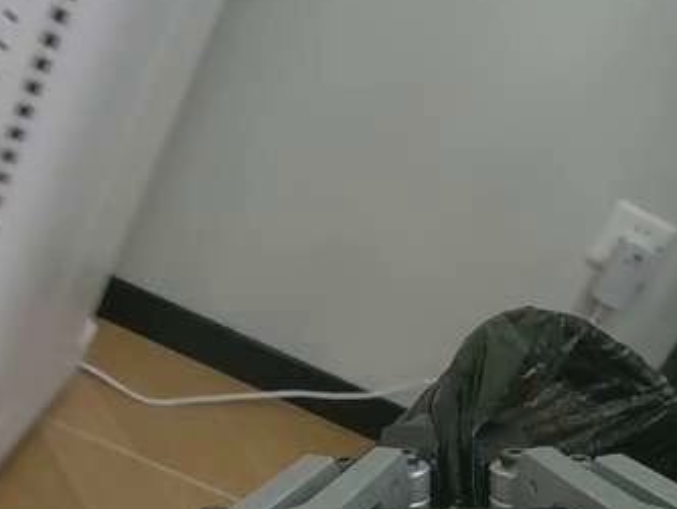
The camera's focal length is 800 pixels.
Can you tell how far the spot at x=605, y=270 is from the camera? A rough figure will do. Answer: ~97cm
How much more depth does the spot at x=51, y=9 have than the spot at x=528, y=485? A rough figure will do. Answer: ~24cm
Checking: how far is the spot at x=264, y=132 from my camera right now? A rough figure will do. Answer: ~98cm
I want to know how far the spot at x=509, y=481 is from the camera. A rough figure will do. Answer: ~19cm
